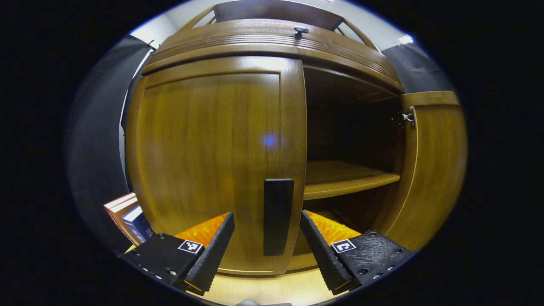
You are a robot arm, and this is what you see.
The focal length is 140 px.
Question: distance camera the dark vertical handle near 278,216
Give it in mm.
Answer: 149

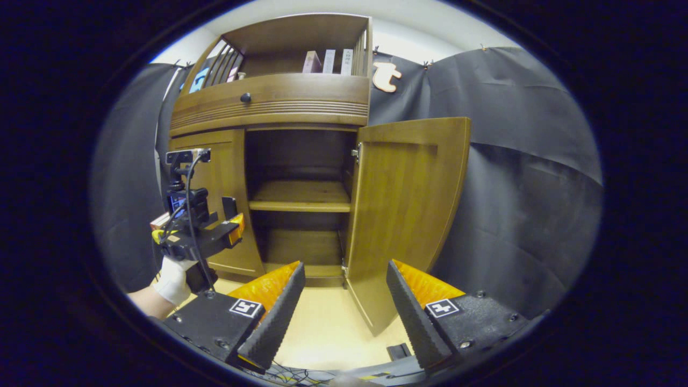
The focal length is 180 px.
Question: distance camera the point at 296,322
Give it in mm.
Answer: 391

